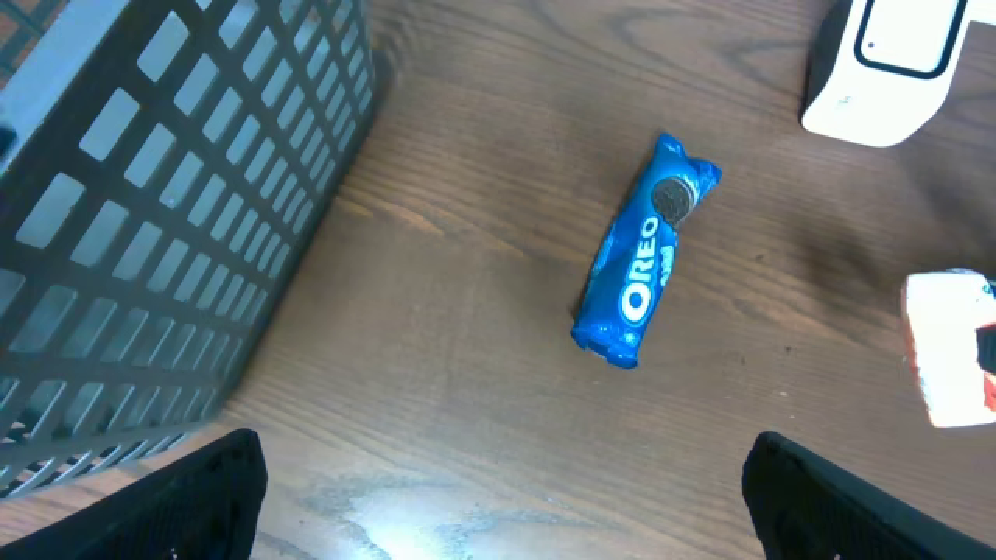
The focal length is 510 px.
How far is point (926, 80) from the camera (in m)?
0.390
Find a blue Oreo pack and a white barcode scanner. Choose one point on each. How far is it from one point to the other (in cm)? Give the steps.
Blue Oreo pack: at (634, 263), depth ~ 38.6 cm
White barcode scanner: at (887, 49), depth ~ 39.2 cm
Difference in the image plane ~ 26.3 cm
Depth difference = 39.2 - 38.6 = 0.6 cm
Distance = sqrt(difference in the image plane**2 + depth difference**2) = sqrt(26.3**2 + 0.6**2) = 26.3 cm
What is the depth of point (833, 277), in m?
0.414
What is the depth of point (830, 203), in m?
0.432
